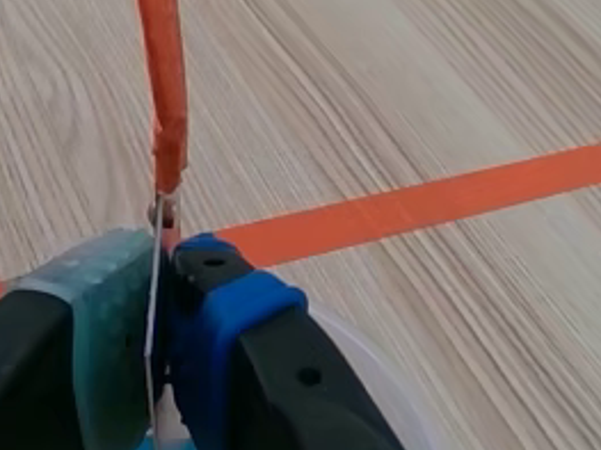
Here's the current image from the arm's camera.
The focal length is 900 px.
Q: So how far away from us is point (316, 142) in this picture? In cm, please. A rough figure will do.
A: About 34 centimetres.
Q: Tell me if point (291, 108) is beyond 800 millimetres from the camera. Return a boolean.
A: False
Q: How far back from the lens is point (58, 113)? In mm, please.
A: About 330 millimetres.
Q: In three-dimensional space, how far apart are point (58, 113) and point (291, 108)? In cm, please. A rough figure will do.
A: About 9 centimetres.
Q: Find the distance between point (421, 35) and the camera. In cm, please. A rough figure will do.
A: About 40 centimetres.
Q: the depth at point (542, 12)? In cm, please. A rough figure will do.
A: About 43 centimetres.
